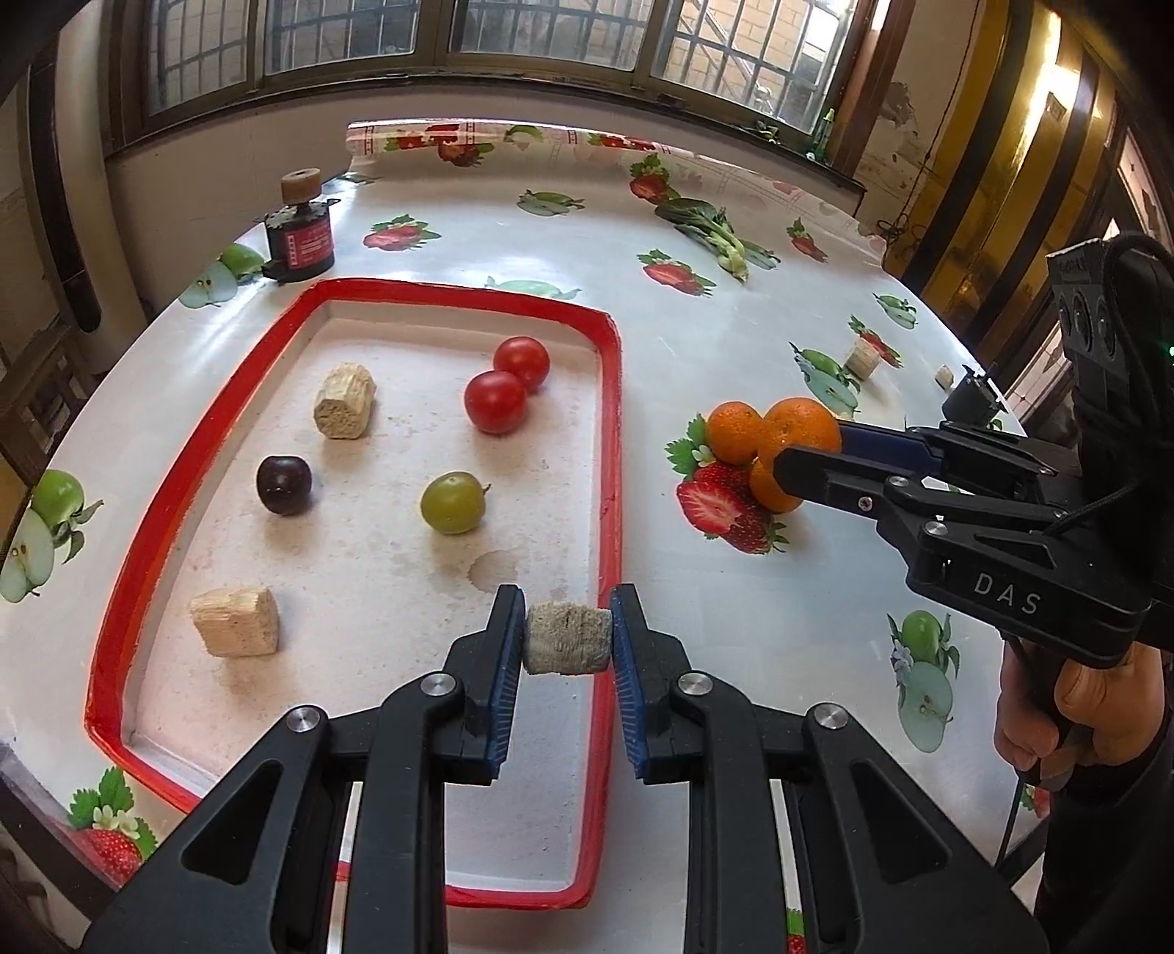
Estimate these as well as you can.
Prompt: A robot ignoring depth compares the image sizes of the dark plum and the cork lid. Would it underestimate or overestimate the true size of the dark plum relative to the cork lid?
Response: overestimate

Prompt: Suppose scene points in front of the lens get negative z values. Which object's z is the minimum of the two, the dark plum or the cork lid?
Response: the cork lid

Prompt: Mirror this picture across its horizontal midline: is the cork lid now left or right of centre?
Response: left

